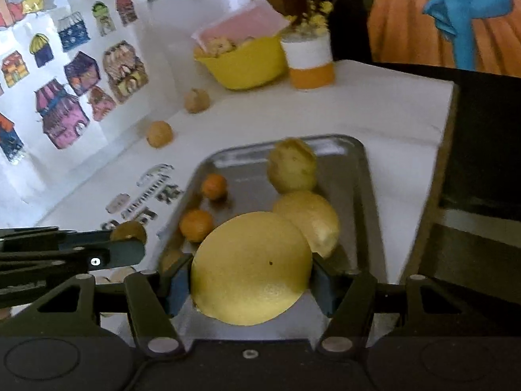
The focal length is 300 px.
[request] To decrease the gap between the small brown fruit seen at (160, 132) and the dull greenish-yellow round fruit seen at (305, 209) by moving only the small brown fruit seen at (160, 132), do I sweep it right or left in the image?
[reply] right
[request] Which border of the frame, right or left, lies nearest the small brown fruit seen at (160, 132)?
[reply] left
